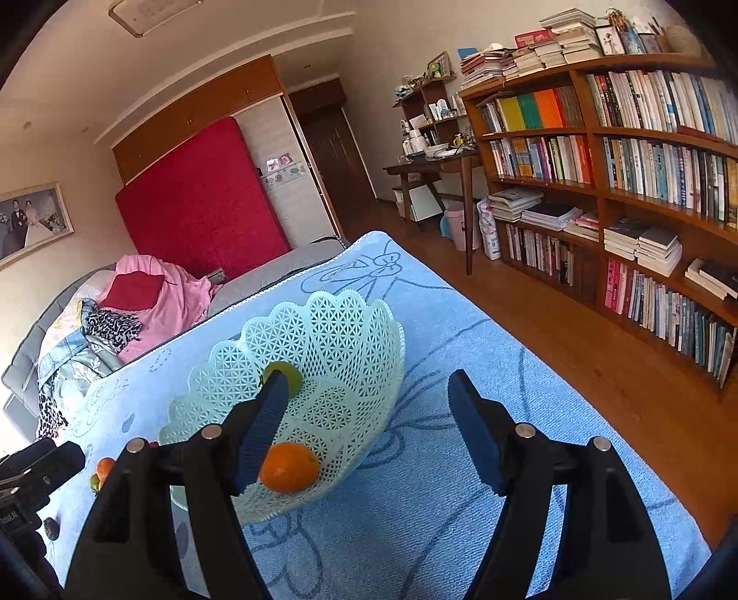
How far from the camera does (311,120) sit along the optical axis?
4.51 meters

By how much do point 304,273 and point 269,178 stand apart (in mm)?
3034

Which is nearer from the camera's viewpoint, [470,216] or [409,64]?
[470,216]

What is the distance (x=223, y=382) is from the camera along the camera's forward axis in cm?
25.2

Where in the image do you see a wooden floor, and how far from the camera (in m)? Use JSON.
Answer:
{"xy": [577, 346], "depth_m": 0.945}

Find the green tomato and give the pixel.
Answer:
(291, 374)

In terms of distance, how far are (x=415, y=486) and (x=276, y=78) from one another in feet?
12.45

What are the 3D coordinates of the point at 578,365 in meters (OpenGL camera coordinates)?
(0.843, -0.247, -0.875)

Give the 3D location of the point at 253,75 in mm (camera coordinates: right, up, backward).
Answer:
(-1341, 2722, -2385)

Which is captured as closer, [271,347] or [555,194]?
[271,347]

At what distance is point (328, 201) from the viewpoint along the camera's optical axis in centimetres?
330.2

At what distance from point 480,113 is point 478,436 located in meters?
1.78

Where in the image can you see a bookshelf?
[646,185]

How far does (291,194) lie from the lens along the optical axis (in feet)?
10.14

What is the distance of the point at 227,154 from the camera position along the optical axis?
8.043 ft

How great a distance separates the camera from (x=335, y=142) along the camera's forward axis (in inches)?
189.14

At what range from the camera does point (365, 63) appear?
2.63 m

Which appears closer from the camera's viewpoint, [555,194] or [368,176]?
[555,194]

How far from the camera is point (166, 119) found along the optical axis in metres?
2.31

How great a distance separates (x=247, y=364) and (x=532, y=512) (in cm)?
27.7

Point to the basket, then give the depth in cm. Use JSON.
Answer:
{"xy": [351, 333], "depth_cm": 24.5}
